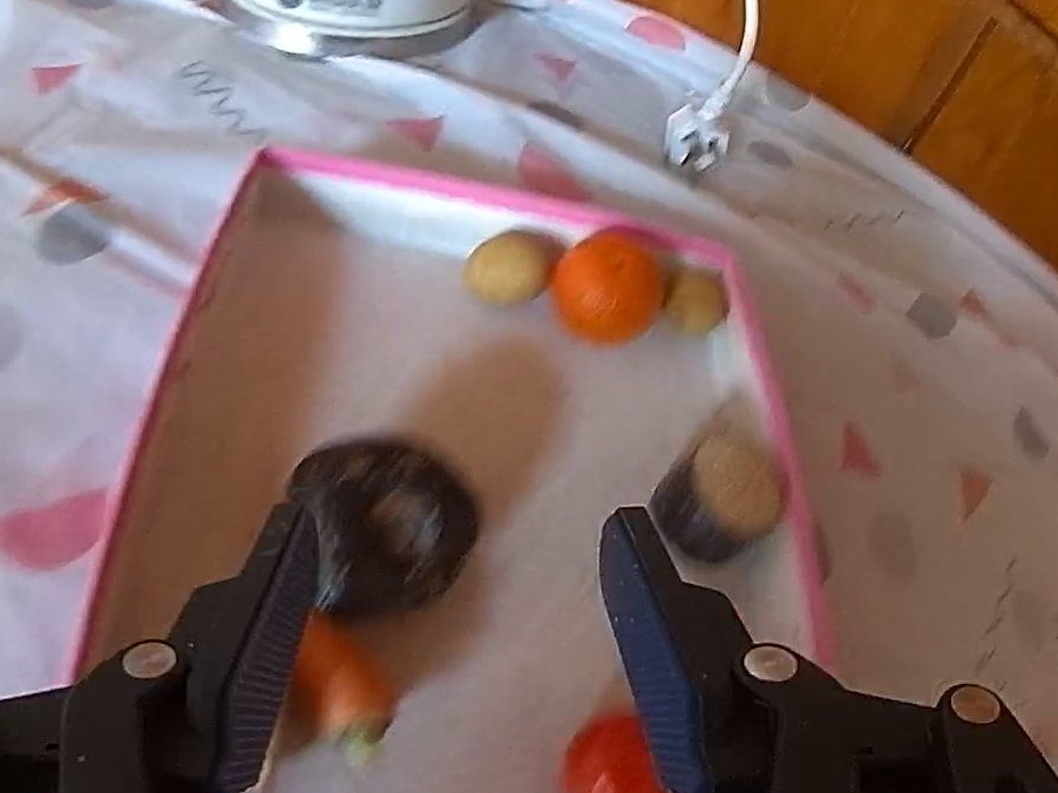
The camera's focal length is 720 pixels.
Is `depth(the red tomato @ <609, 778>) - depth(the large orange @ <609, 285>)` negative or positive?

negative

Suppose the gripper picks items starting from the bottom of the frame and working up. Which of the red tomato @ <609, 778> or the large orange @ <609, 285> does it pick first?

the red tomato

